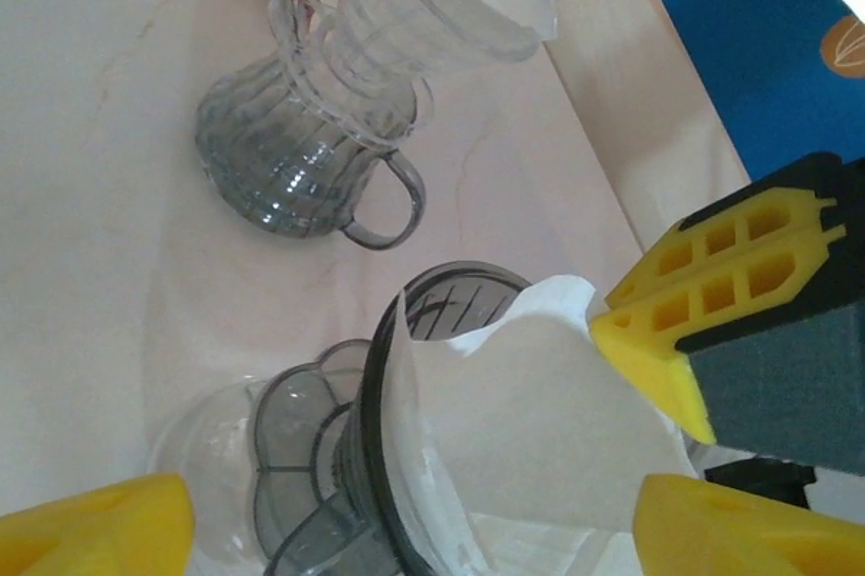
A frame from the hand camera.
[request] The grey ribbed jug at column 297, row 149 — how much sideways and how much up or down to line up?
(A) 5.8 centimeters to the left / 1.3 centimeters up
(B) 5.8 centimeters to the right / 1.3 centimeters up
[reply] (A)
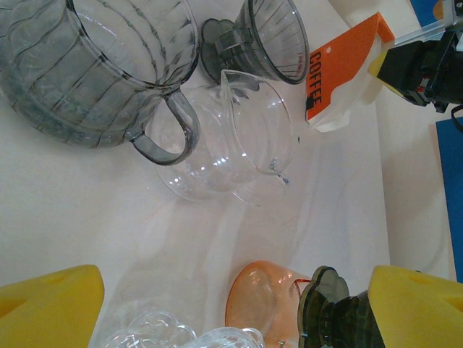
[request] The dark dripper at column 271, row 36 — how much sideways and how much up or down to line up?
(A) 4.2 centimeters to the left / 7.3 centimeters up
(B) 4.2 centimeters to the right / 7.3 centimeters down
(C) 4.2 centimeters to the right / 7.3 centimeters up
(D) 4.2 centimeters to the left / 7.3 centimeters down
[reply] (C)
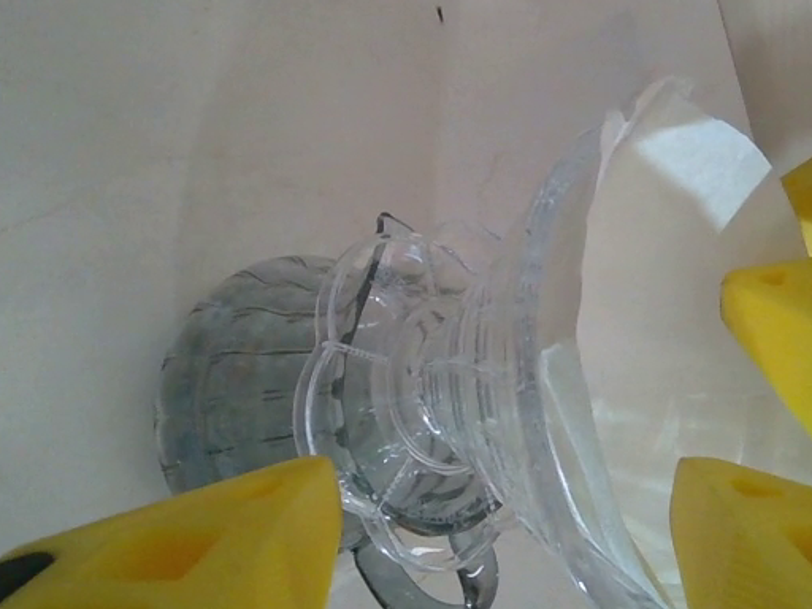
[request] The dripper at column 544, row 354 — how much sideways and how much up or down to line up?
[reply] 0.5 centimeters to the right / 1.9 centimeters up
